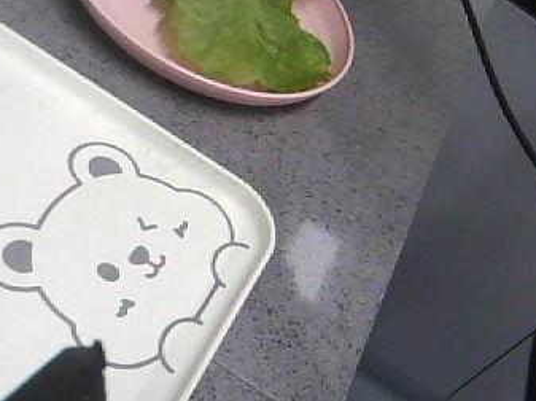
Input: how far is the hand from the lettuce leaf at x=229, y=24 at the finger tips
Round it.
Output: 39 centimeters.
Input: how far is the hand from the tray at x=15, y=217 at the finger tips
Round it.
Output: 27 centimeters.
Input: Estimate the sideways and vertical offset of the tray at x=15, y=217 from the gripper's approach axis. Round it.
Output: Left 13 centimeters, down 7 centimeters.
